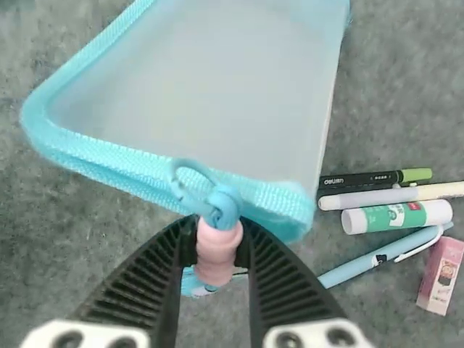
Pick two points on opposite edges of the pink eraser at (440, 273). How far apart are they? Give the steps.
Physical size ≈ 6.0 cm
Edges: (429, 311), (451, 238)
Size in pixels = √((451 − 429)² + (311 − 238)²) = 76 px
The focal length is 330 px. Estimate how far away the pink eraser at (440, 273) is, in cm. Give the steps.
Distance from the camera = focal length × physical size / size in pixels = 330 × 6.0 / 76 = 26.1 cm
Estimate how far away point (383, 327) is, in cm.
26.2
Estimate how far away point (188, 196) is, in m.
0.121
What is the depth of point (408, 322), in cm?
26.4
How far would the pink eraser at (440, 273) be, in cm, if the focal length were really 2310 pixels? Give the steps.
Distance from the camera = focal length × physical size / size in pixels = 2310 × 6.0 / 76 = 182.4 cm
